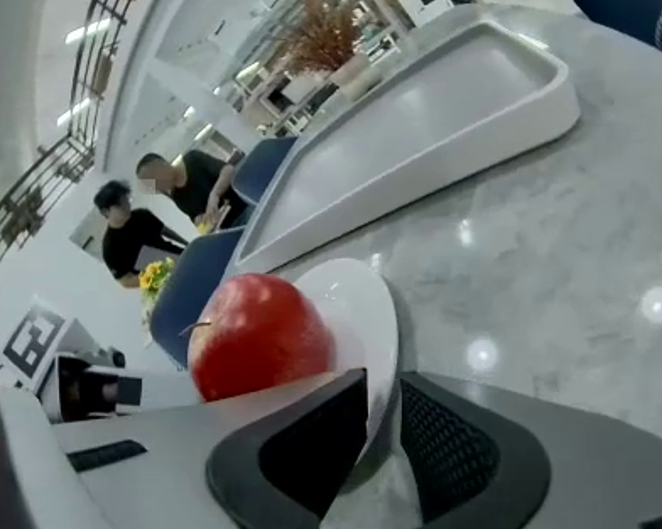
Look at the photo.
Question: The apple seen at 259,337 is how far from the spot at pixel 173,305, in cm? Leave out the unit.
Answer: 52.8

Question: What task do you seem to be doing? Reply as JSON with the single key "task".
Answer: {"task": "picking up or placing an apple at a white plate"}

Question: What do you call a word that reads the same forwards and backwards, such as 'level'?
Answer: A word that reads the same in both directions is called a palindrome.

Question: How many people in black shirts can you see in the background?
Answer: Two people

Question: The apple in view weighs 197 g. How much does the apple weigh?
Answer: The apple weighs 197 g.

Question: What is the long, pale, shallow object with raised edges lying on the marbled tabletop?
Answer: It looks like a tray.

